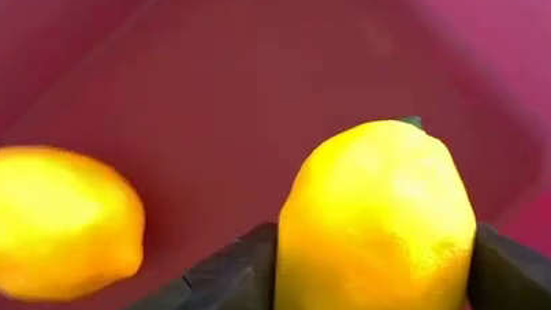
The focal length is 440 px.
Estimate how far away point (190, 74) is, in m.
0.181
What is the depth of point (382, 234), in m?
0.088
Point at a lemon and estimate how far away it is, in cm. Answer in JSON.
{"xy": [379, 226], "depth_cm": 8.8}
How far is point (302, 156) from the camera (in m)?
0.176
